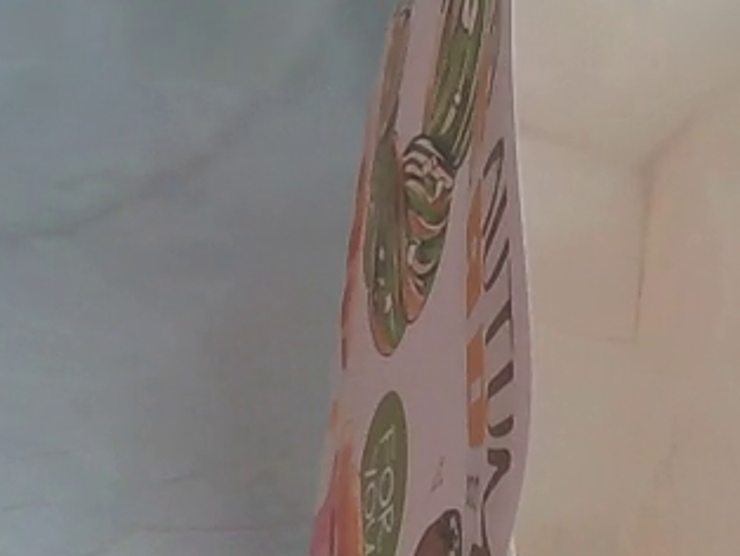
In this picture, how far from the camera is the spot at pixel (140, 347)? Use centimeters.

36.6 cm

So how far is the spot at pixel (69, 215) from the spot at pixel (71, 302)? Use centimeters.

3.5 cm

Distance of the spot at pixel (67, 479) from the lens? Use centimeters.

34.4 cm

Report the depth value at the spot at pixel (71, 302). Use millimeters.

364 mm

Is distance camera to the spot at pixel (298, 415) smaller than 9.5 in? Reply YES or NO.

NO

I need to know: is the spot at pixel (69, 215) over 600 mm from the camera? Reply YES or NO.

NO

